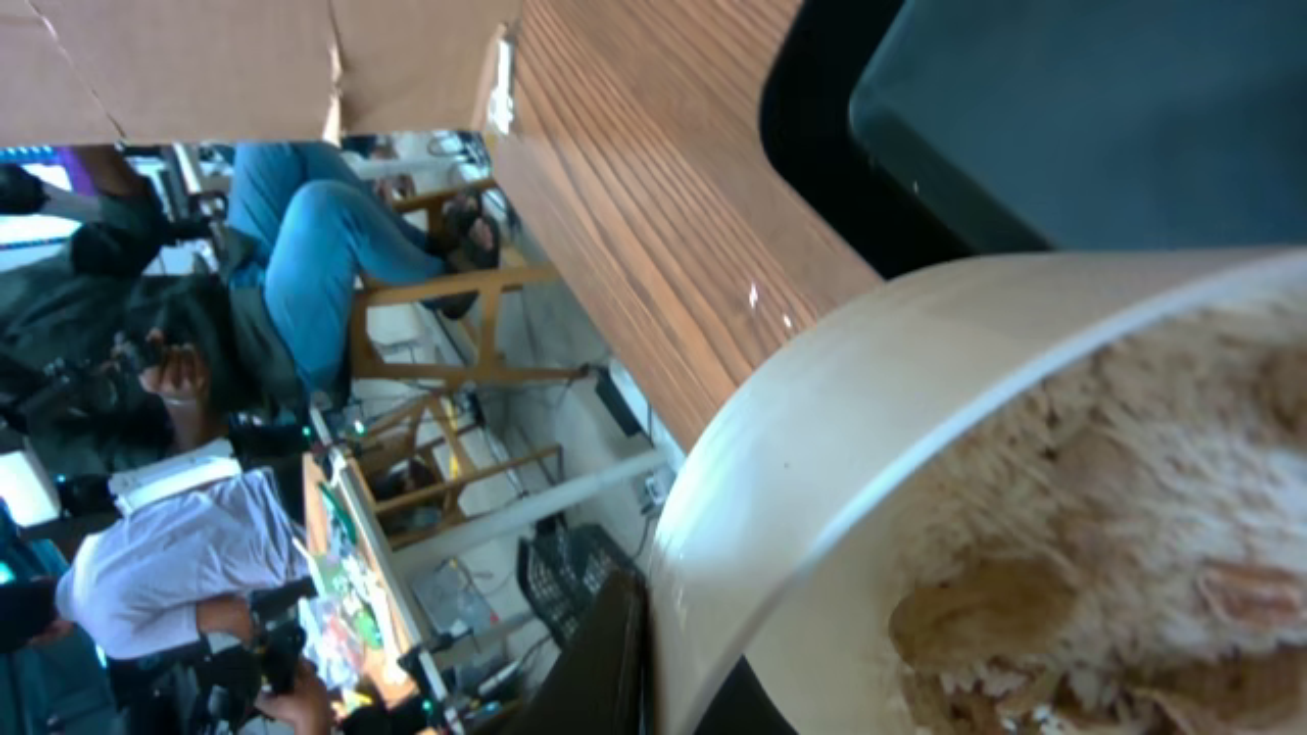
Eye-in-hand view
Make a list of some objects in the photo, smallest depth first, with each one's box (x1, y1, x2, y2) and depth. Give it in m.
1. cardboard box: [0, 0, 523, 147]; 0.314 m
2. wooden chair: [349, 180, 586, 390]; 1.728 m

